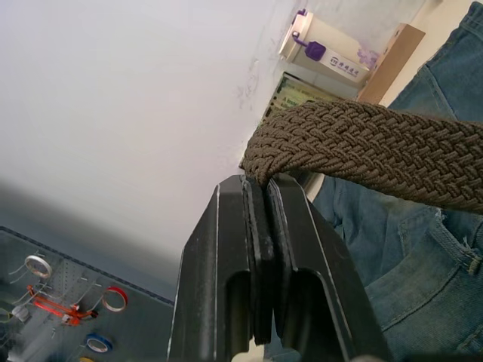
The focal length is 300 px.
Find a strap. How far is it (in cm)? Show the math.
Location: (361, 144)
Opposite edges: (362, 185), (373, 105)
Size in the image = √((373 - 362)² + (185 - 105)²) = 81 px
Physical size ≈ 2.5 cm
Depth = focal length · physical size / size in the image = 300 · 2.5 / 81 = 9.3 cm
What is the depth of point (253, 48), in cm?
63.0
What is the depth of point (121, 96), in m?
0.736
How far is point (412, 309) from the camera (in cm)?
23.3
